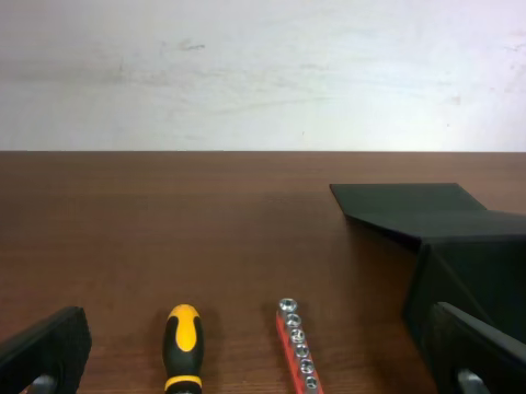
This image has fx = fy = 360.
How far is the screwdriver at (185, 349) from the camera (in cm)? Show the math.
True size: about 2.9 cm
Edge pixels: (162, 349), (203, 349)
Apparent size = 203 - 162 = 41 px
Distance = focal length * true size / apparent size = 360 * 2.9 / 41 = 25.5 cm
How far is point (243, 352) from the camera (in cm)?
27.9
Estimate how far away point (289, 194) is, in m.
0.50
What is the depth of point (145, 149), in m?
0.60
